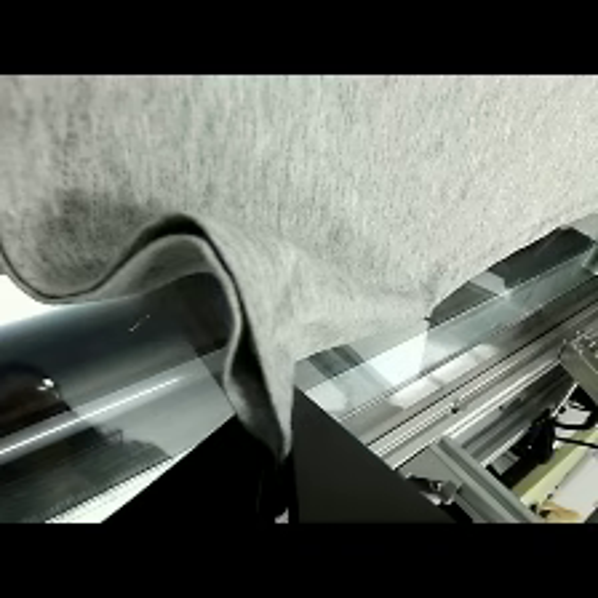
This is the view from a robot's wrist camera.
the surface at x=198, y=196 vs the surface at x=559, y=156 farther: The surface at x=559, y=156
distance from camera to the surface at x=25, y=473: 0.18 meters
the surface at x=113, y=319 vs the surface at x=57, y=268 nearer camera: The surface at x=57, y=268
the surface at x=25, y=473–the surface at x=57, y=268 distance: 0.08 meters
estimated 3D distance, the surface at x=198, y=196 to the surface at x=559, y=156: 0.20 meters
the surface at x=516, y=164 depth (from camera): 0.26 meters
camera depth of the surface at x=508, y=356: 0.46 meters
